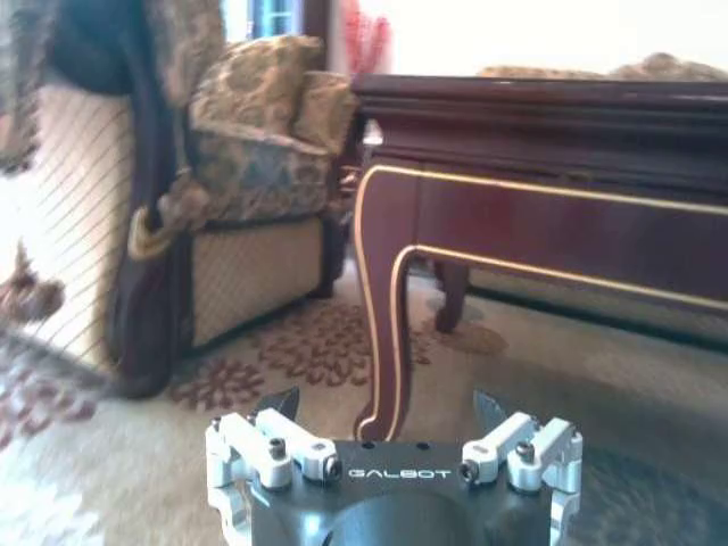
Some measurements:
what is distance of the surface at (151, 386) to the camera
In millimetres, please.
760 millimetres
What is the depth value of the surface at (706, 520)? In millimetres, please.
642 millimetres
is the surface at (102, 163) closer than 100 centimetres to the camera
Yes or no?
Yes
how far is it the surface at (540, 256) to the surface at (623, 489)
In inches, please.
16.2 inches
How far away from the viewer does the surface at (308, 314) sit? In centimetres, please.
129.8 centimetres
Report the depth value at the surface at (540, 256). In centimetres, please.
55.1 centimetres
